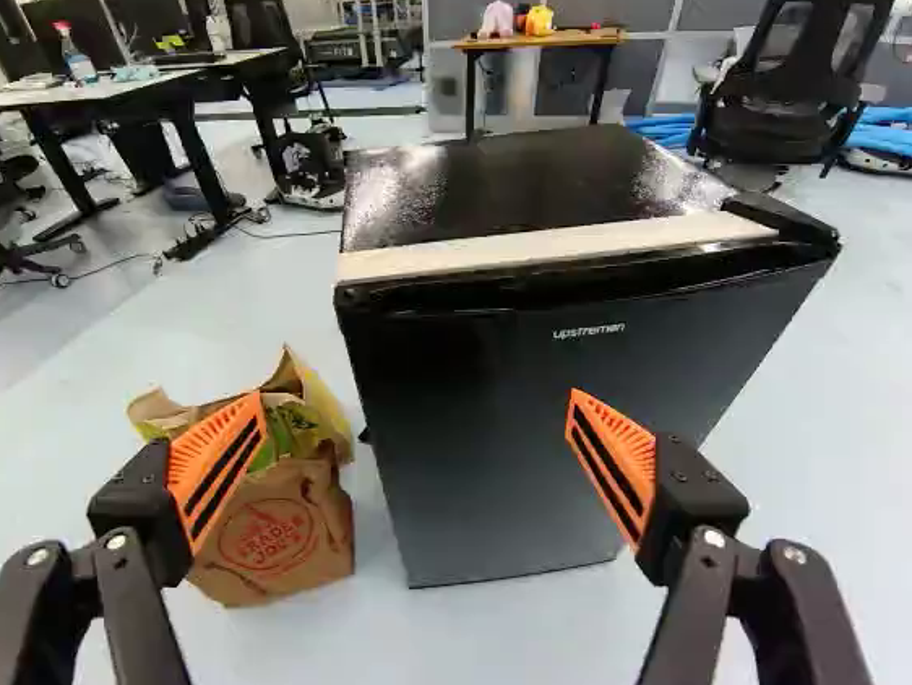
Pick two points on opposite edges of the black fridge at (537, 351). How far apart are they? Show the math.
Real size ≈ 44.2 cm
Edges: (354, 373), (786, 323)
Size in pixels = sqrt((786 - 354)^2 + (373 - 323)^2) = 435 px
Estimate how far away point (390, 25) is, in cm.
453.0
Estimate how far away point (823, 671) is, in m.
0.073
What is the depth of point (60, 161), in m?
2.185
